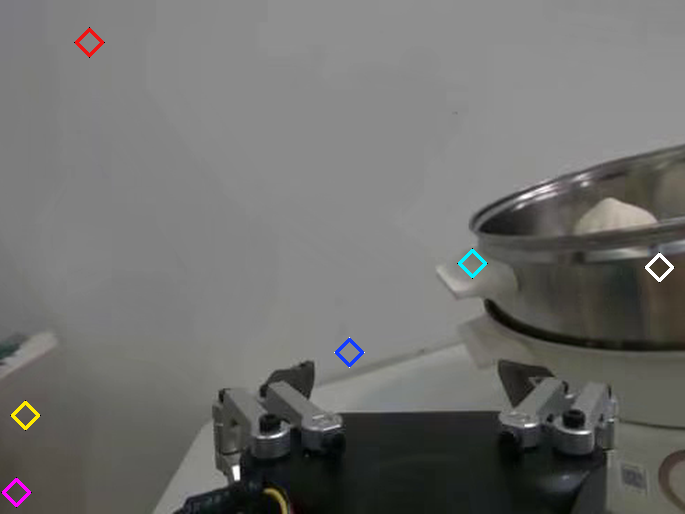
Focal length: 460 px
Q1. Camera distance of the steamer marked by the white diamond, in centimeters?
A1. 22.9 centimeters

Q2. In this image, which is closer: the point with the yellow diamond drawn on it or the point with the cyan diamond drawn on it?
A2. the point with the cyan diamond drawn on it

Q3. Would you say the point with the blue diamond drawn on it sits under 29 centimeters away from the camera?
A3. no

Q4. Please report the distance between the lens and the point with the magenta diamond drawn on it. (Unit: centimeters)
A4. 74.8 centimeters

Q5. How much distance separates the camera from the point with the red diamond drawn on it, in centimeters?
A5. 60.6 centimeters

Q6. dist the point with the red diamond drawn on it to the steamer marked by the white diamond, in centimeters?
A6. 67.3 centimeters

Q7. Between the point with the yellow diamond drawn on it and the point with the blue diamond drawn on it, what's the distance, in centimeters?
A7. 49.2 centimeters

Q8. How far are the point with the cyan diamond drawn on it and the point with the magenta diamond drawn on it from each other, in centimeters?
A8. 80.9 centimeters

